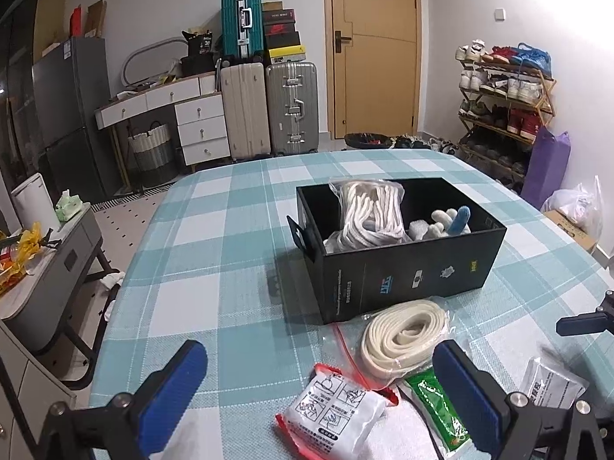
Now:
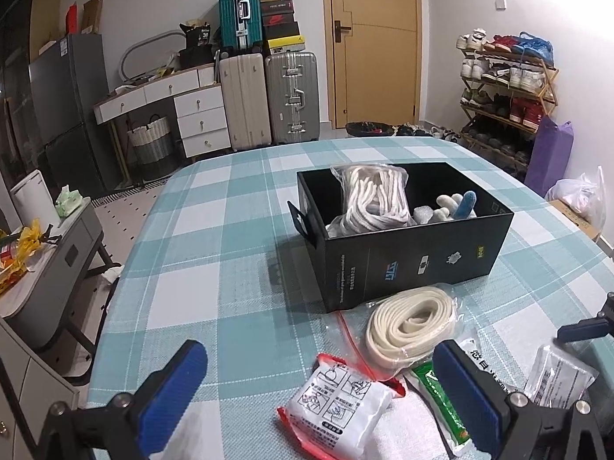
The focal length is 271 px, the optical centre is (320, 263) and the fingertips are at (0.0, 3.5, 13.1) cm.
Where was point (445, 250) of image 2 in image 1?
[439, 264]
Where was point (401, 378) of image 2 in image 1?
[394, 388]
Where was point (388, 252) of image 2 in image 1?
[384, 267]
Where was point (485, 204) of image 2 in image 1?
[478, 219]
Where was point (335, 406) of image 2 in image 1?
[331, 414]
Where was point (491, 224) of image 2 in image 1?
[484, 239]
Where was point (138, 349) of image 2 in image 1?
[140, 356]
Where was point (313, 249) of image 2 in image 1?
[311, 263]
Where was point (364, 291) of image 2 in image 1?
[360, 304]
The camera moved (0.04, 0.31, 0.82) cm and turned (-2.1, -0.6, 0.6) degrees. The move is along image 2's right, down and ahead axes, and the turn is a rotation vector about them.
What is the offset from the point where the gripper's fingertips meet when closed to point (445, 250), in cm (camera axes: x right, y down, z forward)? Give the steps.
Same point in image 1: (439, 264)
Lens distortion: small
Corrected for the turn = (439, 264) rotated by (2.1, 0.6, -0.6) degrees = (442, 253)
Disparity in x = 442 - 445 = -3 px, too small to triangulate
Depth by eye ≈ 19.9 cm
Right of the camera ≈ 9.9 cm
Down from the camera ≈ -1.1 cm
From the fingertips = (right, down, depth) - fingertips = (9.9, -1.1, 19.9) - (0.0, 3.5, 13.1) = (9.9, -4.6, 6.8) cm
Would the fingertips close on that exact spot? no
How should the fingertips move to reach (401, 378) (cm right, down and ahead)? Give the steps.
Same point in image 1: (394, 388)
Lens distortion: too large to triangulate
Depth by eye ≈ 16.7 cm
Right of the camera ≈ 5.5 cm
Down from the camera ≈ 7.8 cm
From the fingertips = (right, down, depth) - fingertips = (5.5, 7.8, 16.7) - (0.0, 3.5, 13.1) = (5.5, 4.3, 3.6) cm
Would the fingertips close on that exact spot? no
